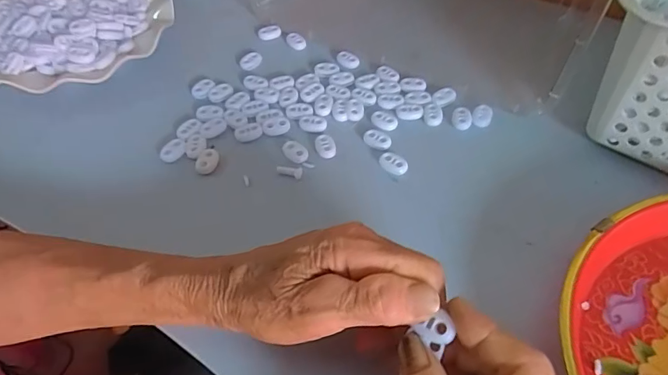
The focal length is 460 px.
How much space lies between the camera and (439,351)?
206mm

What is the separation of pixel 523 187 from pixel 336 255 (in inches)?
7.13

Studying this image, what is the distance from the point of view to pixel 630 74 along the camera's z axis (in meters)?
0.29

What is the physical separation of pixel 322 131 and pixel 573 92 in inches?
7.48

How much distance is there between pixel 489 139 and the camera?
358 millimetres

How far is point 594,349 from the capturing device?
0.837 feet

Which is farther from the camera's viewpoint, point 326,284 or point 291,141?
point 291,141

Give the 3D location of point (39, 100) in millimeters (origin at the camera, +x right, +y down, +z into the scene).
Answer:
(-241, -71, 377)

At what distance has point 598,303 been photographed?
0.27 meters

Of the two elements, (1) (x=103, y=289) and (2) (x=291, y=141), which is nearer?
(1) (x=103, y=289)

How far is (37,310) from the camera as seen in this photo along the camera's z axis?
25.4cm

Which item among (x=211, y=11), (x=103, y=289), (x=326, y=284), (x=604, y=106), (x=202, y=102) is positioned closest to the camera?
(x=326, y=284)

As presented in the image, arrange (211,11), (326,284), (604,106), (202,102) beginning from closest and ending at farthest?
(326,284)
(604,106)
(202,102)
(211,11)

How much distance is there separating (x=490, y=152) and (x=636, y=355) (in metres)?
0.16

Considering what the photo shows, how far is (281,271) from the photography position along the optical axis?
8.58 inches

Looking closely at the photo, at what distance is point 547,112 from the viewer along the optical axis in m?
0.36

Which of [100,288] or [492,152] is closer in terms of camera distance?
[100,288]

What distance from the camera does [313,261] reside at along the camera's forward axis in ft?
0.71

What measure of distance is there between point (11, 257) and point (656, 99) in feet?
1.30

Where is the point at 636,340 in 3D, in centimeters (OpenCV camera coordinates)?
(16.9, 8.5, 25.7)

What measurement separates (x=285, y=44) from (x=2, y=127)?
250 mm

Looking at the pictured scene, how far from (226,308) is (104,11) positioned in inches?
13.36

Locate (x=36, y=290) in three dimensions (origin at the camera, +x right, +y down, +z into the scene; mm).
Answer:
(-162, 56, 252)
